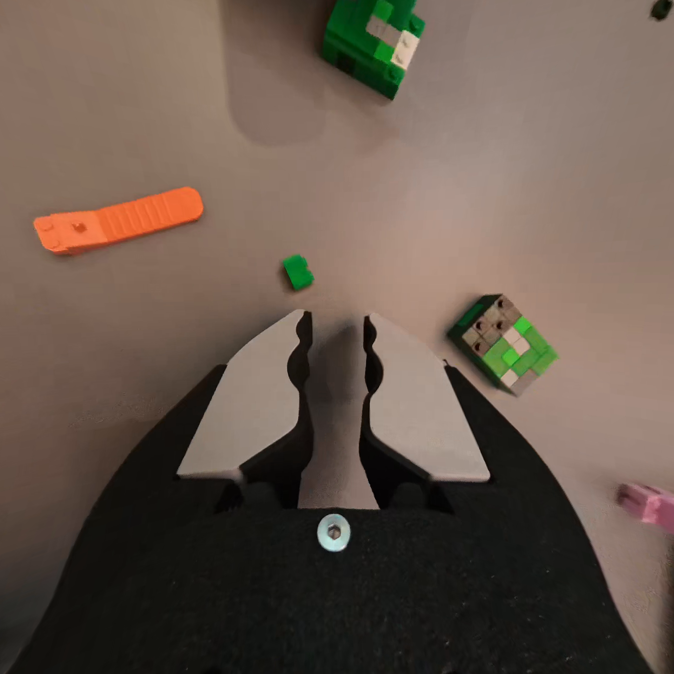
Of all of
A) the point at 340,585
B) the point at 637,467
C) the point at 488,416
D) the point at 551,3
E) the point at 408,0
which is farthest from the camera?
the point at 637,467

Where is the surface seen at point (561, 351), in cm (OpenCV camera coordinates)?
(13.6, 0.9, 17.0)

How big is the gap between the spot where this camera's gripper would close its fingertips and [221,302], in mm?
63

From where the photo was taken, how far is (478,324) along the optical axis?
5.74 inches

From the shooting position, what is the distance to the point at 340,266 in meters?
0.154

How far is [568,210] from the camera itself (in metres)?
0.163

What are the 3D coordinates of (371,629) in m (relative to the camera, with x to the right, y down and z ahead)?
(0.005, 0.041, 0.039)

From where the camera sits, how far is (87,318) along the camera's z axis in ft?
0.472

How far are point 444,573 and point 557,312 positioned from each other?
0.176 m

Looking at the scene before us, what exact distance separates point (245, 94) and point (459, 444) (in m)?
0.181

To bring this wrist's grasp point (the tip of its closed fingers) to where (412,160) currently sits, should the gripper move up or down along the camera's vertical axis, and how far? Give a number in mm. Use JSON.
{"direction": "up", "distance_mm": 85}

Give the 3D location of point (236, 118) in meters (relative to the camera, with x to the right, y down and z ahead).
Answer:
(-0.051, -0.110, 0.142)

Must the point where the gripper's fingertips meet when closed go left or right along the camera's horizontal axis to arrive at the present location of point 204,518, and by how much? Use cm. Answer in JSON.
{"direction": "left", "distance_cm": 2.6}

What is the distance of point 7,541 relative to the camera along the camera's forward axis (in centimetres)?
14.9

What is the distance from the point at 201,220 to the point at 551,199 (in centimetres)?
19.4

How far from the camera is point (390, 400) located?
81 millimetres

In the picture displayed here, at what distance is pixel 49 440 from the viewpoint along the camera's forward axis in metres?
0.147

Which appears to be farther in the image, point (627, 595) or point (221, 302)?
point (627, 595)

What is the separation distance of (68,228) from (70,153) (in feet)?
0.129

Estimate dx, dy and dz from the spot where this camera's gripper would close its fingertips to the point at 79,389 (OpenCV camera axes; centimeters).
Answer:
(-13.3, 3.7, 0.3)

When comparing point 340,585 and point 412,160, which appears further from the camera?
point 412,160

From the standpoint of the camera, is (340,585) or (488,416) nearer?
(340,585)

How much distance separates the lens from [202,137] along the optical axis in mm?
142

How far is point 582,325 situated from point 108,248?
0.267 m

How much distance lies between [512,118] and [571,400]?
0.167 metres

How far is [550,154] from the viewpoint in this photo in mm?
159

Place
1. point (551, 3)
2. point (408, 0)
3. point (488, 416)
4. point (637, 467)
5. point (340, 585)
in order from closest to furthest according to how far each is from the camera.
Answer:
point (340, 585), point (488, 416), point (408, 0), point (551, 3), point (637, 467)
